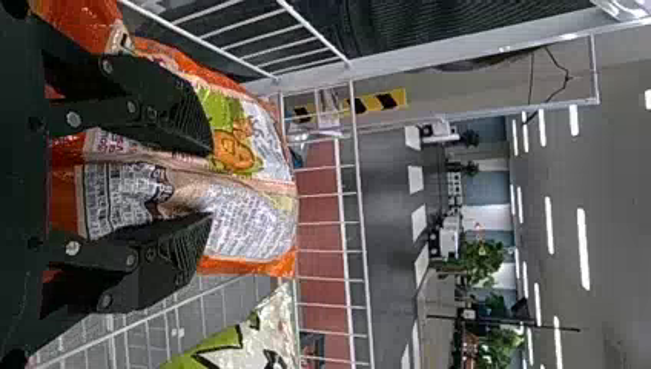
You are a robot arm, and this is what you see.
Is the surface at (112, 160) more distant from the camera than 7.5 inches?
nope
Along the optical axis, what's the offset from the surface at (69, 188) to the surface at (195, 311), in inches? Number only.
4.3
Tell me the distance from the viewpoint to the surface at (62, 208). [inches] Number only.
5.3
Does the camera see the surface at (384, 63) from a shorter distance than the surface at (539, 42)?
nope
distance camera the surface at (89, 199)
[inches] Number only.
5.4
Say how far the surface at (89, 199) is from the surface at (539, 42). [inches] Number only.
12.3
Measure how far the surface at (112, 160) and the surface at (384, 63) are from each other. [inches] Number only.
9.3
